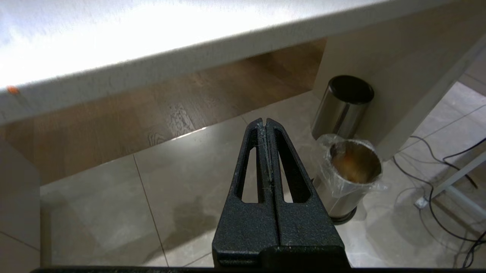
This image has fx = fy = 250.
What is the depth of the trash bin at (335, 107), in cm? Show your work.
True span ≈ 19.5 cm
Edge pixels: (321, 102), (361, 118)
Span in the image = √((361 − 321)² + (118 − 102)²) = 43 px
Depth = focal length × true span / span in the image = 250 × 19.5 / 43 = 113.4 cm
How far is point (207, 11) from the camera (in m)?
0.345
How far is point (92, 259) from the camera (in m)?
0.909
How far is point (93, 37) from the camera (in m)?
0.289
